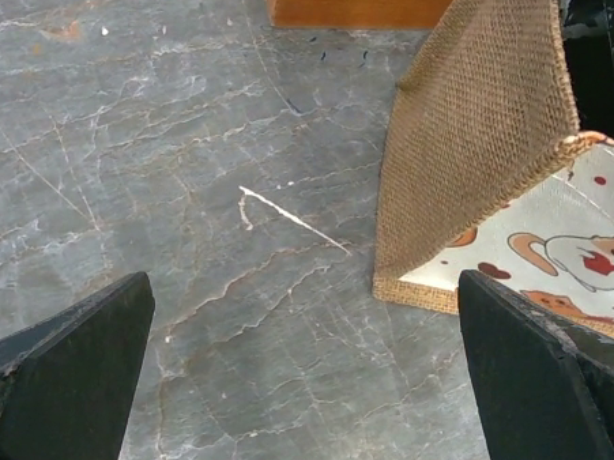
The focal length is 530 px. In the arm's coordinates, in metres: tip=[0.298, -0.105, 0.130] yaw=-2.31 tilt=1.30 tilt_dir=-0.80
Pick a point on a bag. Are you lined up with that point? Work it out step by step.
Bag: at (497, 188)
Spot straight below the gripper: (254, 352)
Error right in the image ≈ 0.068 m
Error up in the image ≈ 0.038 m
Image right, in the arm's axes = (cos(yaw), sin(yaw)) = (cos(-2.31), sin(-2.31)) = (-0.674, -0.739)
Image up, in the arm's axes = (-sin(yaw), cos(yaw)) = (0.739, -0.674)
Move = error right × image right + error up × image up = 0.068 × (-0.674, -0.739) + 0.038 × (0.739, -0.674) = (-0.018, -0.076) m
Target = tip + move = (0.298, -0.105) + (-0.018, -0.076) = (0.280, -0.181) m
Length of the move = √((-0.018)² + (-0.076)²) = 0.078 m
Lined up (within 0.02 m)? 0.078 ≥ 0.02, so no
